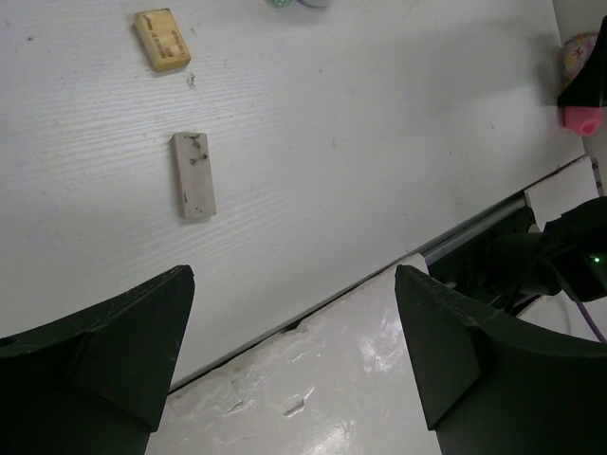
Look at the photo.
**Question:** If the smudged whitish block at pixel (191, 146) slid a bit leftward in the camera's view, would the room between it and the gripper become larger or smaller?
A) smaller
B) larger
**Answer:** B)

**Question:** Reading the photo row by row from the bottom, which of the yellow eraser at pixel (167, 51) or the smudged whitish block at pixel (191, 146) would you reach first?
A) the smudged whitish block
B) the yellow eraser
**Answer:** A)

